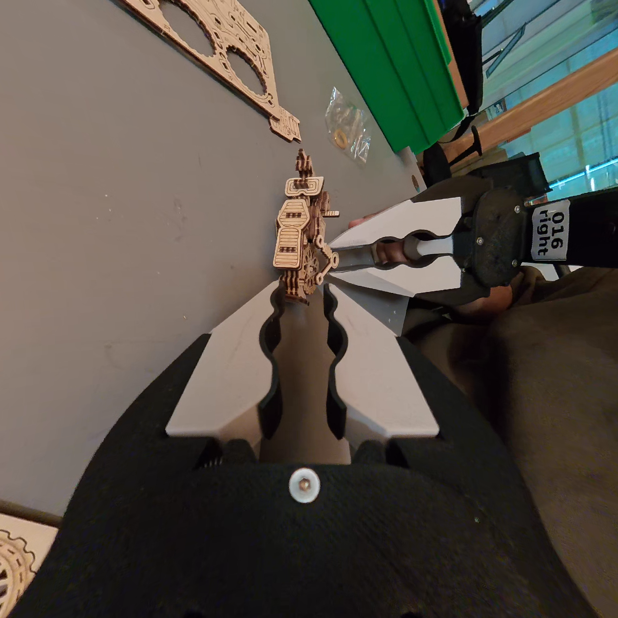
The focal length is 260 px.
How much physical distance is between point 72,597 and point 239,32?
0.940ft

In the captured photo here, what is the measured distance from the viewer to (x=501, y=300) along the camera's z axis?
317mm

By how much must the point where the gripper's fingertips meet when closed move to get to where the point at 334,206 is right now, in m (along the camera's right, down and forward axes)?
(0.024, -0.081, 0.091)

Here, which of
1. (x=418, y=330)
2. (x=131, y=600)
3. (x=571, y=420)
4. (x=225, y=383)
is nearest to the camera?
(x=131, y=600)

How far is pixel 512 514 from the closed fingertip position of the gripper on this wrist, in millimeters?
123

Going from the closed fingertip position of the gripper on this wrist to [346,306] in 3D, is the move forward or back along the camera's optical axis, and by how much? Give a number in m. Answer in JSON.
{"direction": "back", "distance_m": 0.042}

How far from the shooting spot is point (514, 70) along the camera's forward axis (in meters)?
4.104

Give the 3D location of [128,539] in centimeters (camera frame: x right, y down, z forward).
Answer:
(-3.0, 3.8, 4.3)

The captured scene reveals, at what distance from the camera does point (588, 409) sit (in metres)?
0.185

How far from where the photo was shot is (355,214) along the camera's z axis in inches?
10.81

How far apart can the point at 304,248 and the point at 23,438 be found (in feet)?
0.439

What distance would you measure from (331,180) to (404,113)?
9.24 inches

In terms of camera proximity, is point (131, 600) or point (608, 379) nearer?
point (131, 600)

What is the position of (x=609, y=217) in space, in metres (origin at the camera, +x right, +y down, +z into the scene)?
(0.169, -0.052, 0.146)

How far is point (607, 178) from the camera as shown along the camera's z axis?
3989 mm

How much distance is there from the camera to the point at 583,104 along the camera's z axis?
3.992 metres

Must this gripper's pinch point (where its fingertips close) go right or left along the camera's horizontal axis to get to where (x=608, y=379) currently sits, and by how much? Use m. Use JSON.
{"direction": "right", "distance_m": 0.222}

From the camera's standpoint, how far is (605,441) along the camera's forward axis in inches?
6.68

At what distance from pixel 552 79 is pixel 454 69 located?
15.568 feet

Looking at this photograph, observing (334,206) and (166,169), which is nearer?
(166,169)

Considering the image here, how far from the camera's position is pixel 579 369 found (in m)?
0.204

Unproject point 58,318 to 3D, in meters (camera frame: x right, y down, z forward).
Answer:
(-0.085, 0.003, 0.088)

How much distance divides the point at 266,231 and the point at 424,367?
0.425ft

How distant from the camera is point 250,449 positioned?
5.9 centimetres

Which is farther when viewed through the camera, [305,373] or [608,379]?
[608,379]

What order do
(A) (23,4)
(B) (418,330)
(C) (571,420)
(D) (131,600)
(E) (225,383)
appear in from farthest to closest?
(B) (418,330)
(C) (571,420)
(A) (23,4)
(E) (225,383)
(D) (131,600)

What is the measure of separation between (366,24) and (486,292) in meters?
0.349
